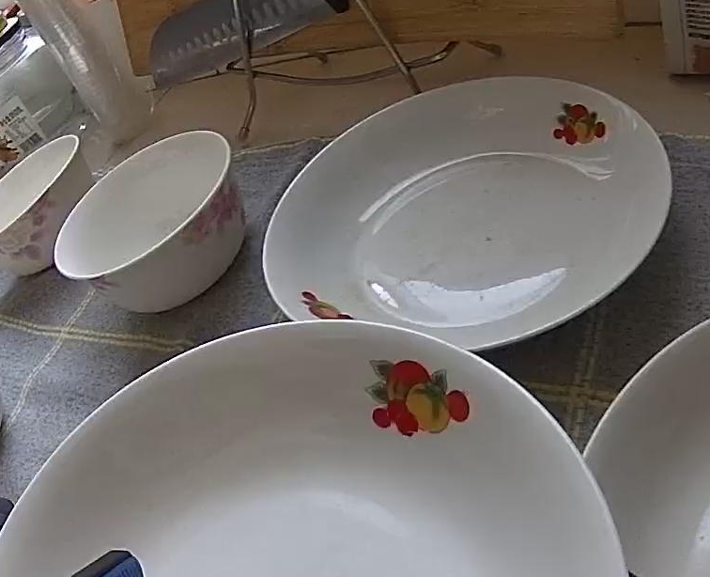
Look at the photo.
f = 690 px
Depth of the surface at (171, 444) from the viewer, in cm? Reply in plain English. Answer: Measured from the camera, the surface at (171, 444) is 17.8 cm away.
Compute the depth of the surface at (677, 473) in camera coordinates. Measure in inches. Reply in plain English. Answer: The depth of the surface at (677, 473) is 7.9 in.
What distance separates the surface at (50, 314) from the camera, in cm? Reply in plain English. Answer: The surface at (50, 314) appears at a camera distance of 42.5 cm.
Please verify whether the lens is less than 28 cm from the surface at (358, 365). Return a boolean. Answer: true
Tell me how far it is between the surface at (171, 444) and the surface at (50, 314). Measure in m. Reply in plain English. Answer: The estimated distance from the surface at (50, 314) to the surface at (171, 444) is 0.290 m.
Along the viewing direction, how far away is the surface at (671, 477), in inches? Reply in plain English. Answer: The surface at (671, 477) is at a depth of 7.9 in.
